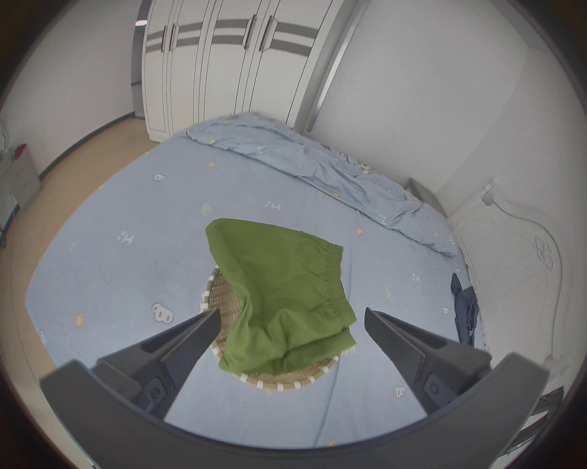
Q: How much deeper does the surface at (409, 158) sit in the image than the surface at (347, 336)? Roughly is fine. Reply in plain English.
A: 102 cm farther.
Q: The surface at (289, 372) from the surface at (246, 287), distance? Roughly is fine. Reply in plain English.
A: Close to 17 cm.
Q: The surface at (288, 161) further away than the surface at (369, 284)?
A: Yes.
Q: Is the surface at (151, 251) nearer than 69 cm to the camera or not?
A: Yes.
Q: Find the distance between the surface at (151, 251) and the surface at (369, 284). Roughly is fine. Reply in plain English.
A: Around 59 cm, point to point.
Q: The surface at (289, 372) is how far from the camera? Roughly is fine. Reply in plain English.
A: Around 21 cm.
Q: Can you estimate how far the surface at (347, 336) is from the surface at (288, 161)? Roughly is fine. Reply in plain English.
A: I'd say 63 cm.
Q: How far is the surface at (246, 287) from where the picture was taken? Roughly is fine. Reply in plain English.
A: I'd say 21 cm.
